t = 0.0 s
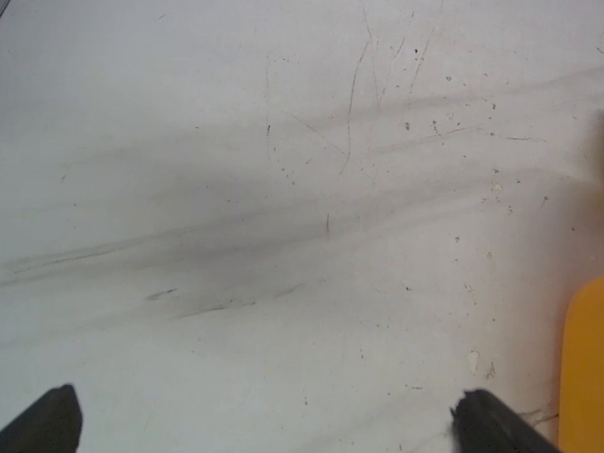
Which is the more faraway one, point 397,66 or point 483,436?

point 397,66

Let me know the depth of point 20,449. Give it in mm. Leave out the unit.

75

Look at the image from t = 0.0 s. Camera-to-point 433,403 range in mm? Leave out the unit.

230

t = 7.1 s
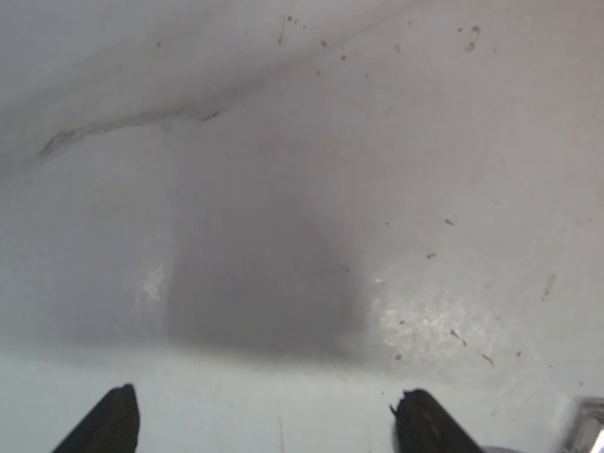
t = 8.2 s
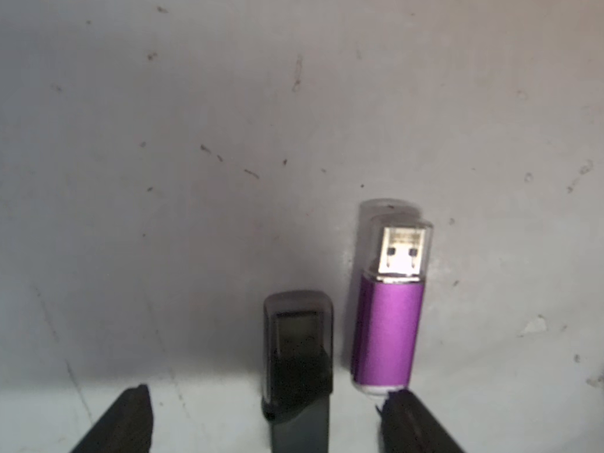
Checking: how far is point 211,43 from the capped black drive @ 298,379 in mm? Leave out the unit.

86

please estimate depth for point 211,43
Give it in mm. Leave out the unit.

89

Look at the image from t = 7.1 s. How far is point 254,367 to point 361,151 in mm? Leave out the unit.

67

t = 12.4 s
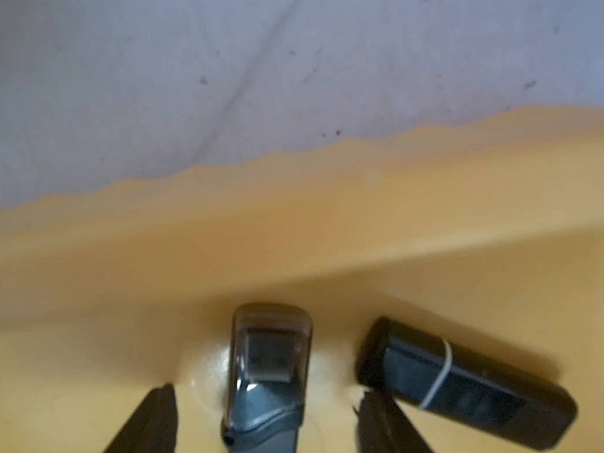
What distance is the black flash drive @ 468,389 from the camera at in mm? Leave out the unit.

101

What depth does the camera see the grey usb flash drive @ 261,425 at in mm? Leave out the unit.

102

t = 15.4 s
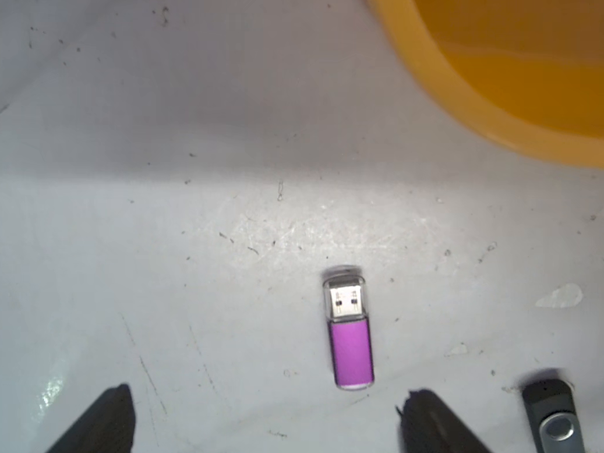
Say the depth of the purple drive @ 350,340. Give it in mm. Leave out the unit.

167

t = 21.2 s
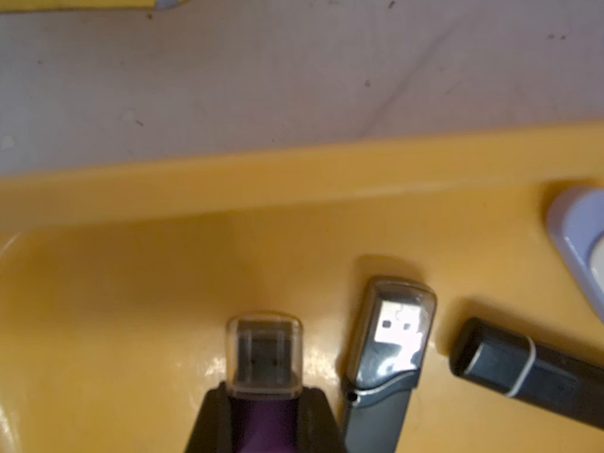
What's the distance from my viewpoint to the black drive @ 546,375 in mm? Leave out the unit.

121

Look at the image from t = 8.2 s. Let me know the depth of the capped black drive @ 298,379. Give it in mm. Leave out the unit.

113

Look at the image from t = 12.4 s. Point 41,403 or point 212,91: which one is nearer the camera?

point 212,91

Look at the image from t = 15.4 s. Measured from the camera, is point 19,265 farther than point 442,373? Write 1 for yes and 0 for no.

0

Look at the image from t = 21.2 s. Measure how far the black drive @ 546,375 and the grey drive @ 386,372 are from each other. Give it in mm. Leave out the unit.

45

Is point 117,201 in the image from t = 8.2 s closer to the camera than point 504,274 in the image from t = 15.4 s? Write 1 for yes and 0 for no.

1

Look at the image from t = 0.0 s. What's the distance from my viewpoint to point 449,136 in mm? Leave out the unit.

277

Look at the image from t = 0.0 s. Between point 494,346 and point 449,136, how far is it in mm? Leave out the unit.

129

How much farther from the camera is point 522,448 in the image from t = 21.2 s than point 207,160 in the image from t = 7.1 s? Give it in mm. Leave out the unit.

37

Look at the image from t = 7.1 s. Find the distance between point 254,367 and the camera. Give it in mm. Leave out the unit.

121

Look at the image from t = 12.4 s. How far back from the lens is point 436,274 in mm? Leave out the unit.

99

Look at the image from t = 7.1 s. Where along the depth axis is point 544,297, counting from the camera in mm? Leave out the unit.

119

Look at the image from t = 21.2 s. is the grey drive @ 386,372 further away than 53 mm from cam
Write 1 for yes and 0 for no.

1

